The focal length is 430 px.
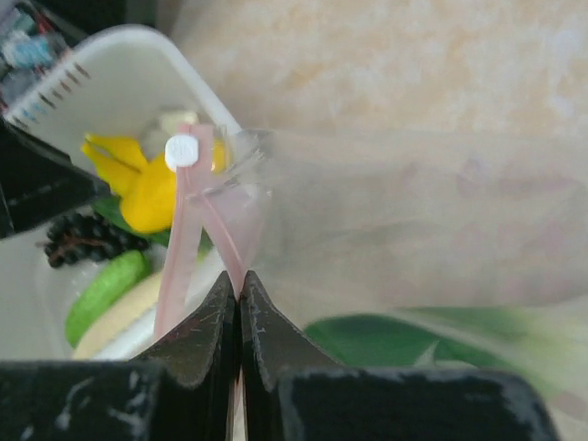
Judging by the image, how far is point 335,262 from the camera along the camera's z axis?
0.378m

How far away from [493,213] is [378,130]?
139 millimetres

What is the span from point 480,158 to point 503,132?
3.9 centimetres

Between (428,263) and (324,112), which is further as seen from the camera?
(324,112)

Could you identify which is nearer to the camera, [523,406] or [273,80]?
[523,406]

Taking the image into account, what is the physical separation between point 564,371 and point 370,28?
0.371 meters

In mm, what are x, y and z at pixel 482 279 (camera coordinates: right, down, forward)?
(138, 43, 332)

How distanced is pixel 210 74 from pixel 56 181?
30.1 cm

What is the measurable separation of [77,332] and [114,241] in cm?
10.2

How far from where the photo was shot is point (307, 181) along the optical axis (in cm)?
40.4

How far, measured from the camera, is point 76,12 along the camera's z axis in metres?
0.570

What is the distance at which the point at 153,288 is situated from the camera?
0.372 meters

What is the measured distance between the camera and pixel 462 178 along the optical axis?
1.222 ft

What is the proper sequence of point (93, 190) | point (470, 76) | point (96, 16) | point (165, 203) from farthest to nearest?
point (96, 16), point (470, 76), point (165, 203), point (93, 190)

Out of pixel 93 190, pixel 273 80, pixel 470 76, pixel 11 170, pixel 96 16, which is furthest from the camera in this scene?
pixel 96 16

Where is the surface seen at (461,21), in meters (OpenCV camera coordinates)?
(0.167, -0.200, 0.447)

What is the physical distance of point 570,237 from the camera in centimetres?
34.2

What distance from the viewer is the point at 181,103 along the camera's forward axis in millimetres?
450

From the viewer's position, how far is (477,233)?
346mm

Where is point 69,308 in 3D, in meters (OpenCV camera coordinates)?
(-0.262, 0.102, 0.476)

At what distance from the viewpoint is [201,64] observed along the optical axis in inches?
21.38

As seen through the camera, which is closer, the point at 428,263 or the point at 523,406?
the point at 523,406

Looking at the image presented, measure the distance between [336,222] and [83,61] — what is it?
0.291 metres
